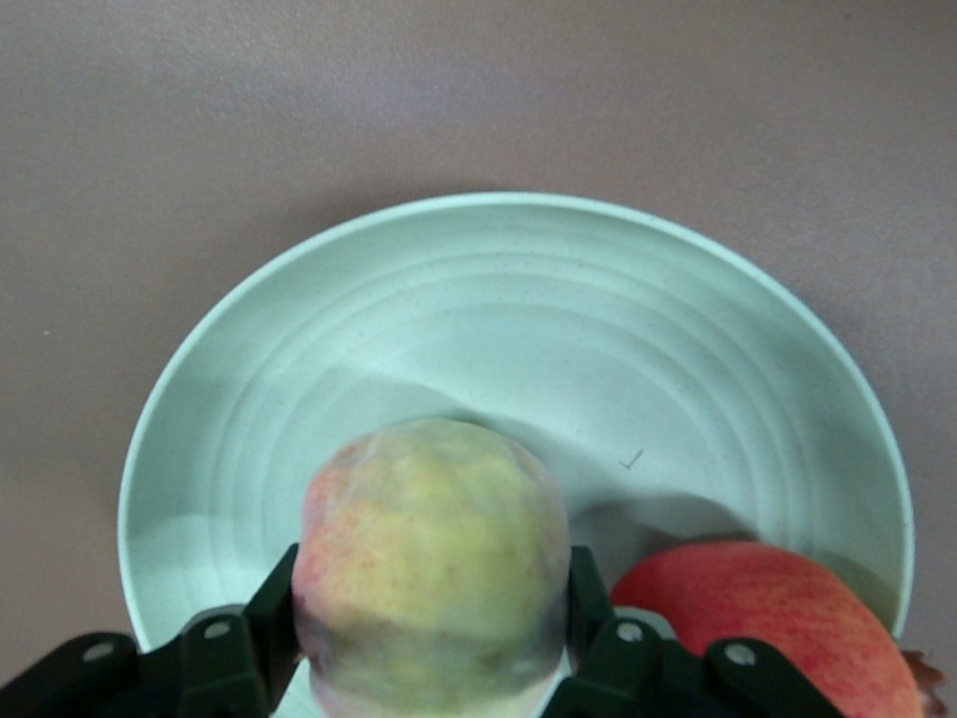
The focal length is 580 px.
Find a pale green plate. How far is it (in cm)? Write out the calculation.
Pixel: (494, 314)
Opposite edges: (137, 422), (882, 412)
Span in pixels = √((882 − 137)² + (422 − 412)²) = 745 px
Real span ≈ 19.7 cm
Distance = focal length × real span ÷ span in pixels = 580 × 19.7 ÷ 745 = 15.3 cm
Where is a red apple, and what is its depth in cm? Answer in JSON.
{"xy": [763, 620], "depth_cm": 13.5}
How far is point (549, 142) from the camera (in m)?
0.16
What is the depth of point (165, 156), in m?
0.17
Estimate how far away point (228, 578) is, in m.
0.19
